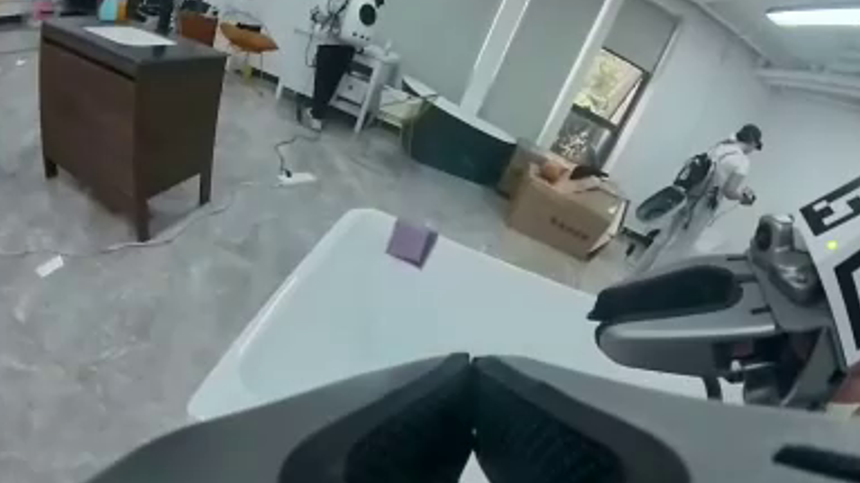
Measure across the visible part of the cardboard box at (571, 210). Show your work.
Actual size ≈ 90.1 cm
Endpoints: (520, 188), (617, 230)
Size in pixels = √((617 - 520)² + (230 - 188)²) = 106 px
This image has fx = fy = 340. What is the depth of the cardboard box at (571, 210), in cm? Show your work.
Depth = focal length × actual size / size in pixels = 340 × 90.1 / 106 = 289.0 cm
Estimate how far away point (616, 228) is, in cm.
273.6
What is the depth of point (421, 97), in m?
2.944
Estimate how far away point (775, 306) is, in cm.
14.1
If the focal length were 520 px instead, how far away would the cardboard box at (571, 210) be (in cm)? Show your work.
Depth = focal length × actual size / size in pixels = 520 × 90.1 / 106 = 442.0 cm
